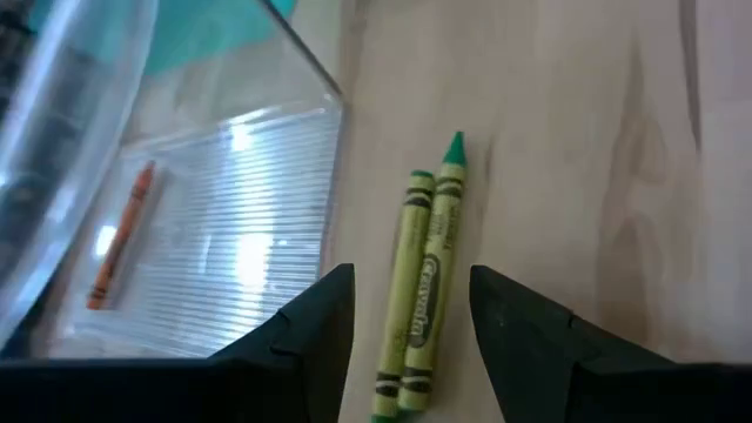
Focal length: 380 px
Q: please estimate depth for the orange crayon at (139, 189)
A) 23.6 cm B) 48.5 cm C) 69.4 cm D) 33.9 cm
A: A
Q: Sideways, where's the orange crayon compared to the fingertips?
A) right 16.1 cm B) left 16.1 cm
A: B
